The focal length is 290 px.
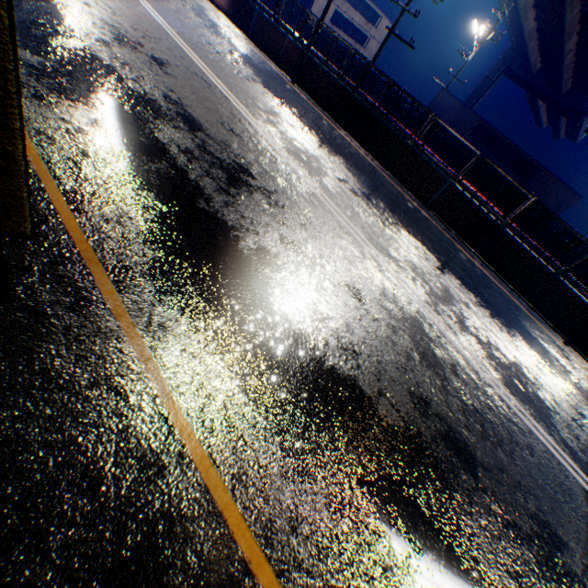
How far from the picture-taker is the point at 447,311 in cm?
731

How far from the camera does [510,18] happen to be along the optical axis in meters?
32.7

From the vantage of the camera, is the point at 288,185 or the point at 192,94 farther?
the point at 192,94

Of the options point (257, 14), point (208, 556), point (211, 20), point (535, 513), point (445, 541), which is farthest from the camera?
point (257, 14)

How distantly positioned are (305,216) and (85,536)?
19.8 feet

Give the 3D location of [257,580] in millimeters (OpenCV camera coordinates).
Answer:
(-292, 2304, 2367)

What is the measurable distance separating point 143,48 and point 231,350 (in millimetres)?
9321

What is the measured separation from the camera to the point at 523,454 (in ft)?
17.1

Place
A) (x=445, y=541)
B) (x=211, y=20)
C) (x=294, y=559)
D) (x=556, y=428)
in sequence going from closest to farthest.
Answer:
(x=294, y=559)
(x=445, y=541)
(x=556, y=428)
(x=211, y=20)

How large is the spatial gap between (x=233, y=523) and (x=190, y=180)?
16.7 feet

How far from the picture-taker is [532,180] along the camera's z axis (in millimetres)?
30547

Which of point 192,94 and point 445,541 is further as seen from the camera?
point 192,94

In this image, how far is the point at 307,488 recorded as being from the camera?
300 cm

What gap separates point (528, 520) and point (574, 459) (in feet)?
9.29

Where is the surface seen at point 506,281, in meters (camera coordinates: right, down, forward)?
(8.32, -0.49, 11.50)

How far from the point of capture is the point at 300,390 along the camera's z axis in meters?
3.71

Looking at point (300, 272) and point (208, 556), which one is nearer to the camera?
point (208, 556)

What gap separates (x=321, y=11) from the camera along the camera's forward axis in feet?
137

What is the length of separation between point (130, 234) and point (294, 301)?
248 cm

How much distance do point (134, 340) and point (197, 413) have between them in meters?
1.00

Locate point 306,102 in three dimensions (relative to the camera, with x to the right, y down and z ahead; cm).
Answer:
(59, -906, 1391)

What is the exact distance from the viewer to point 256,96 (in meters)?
10.5

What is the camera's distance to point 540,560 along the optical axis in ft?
12.9
